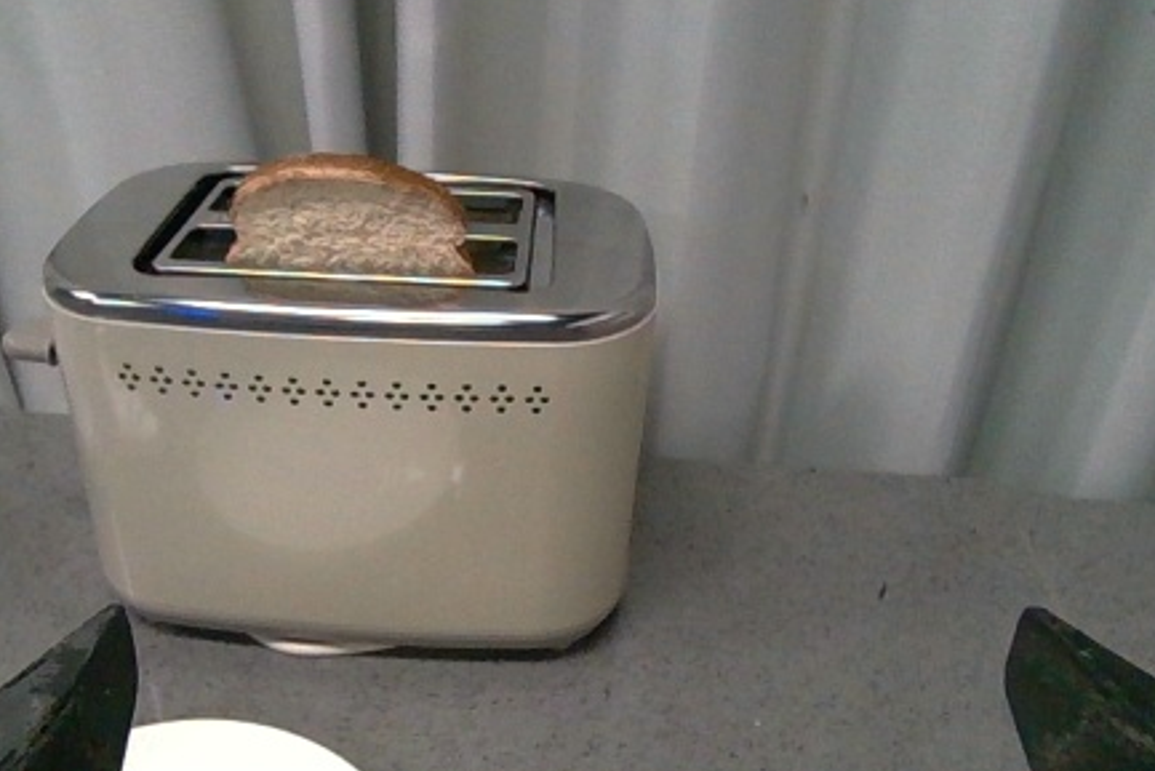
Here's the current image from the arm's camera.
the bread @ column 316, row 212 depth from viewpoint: 40.7 centimetres
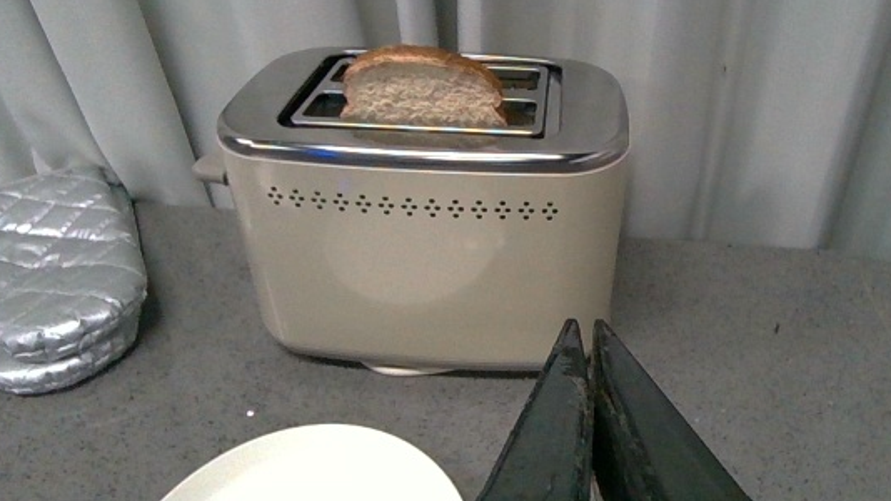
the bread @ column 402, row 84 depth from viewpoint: 37.9 centimetres
